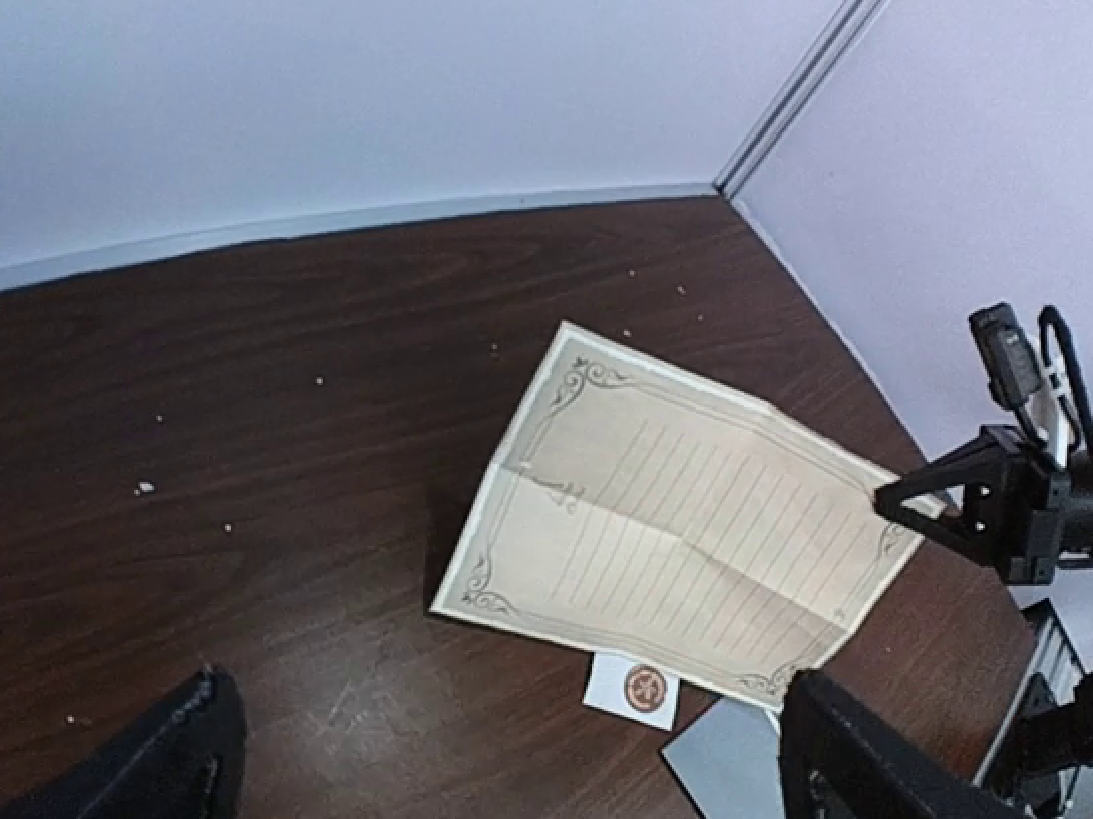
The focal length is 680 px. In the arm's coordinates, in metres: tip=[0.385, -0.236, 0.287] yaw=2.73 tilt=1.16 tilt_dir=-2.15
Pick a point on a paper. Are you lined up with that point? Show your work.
Paper: at (662, 520)
Spot straight below the gripper: (317, 795)
Error right in the picture ≈ 0.176 m
Error up in the picture ≈ 0.166 m
Picture right, in the arm's axes = (cos(yaw), sin(yaw)) = (cos(2.73), sin(2.73)) = (-0.916, 0.400)
Picture up, in the arm's axes = (-sin(yaw), cos(yaw)) = (-0.400, -0.916)
Move = error right × picture right + error up × picture up = 0.176 × (-0.916, 0.400) + 0.166 × (-0.400, -0.916) = (-0.228, -0.082) m
Target = tip + move = (0.385, -0.236) + (-0.228, -0.082) = (0.157, -0.318) m
Distance to move = √((-0.228)² + (-0.082)²) = 0.242 m
Lined up (within 0.02 m)? 0.242 ≥ 0.02, so no
